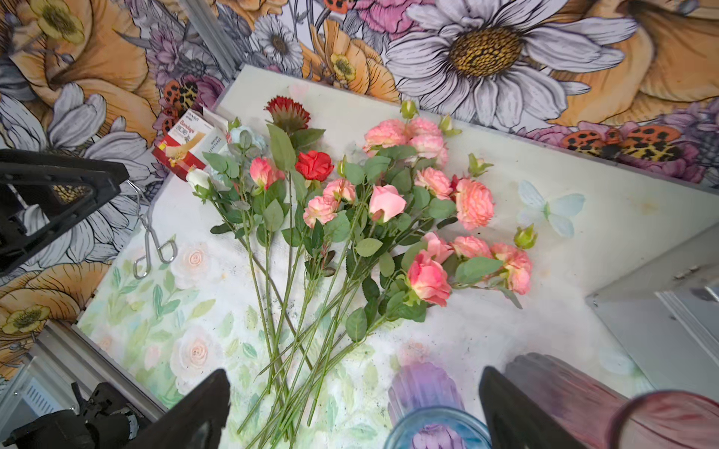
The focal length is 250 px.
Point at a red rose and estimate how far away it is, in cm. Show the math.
Pixel: (315, 167)
Edges: (312, 179), (317, 152)
Span in the image = √((317 - 312)² + (179 - 152)²) = 27 px
Actual span ≈ 5.4 cm
Distance = focal length · actual span / span in the image = 250 · 5.4 / 27 = 50.0 cm
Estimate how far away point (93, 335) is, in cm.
51.7
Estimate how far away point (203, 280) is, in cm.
50.8
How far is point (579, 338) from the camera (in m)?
0.377
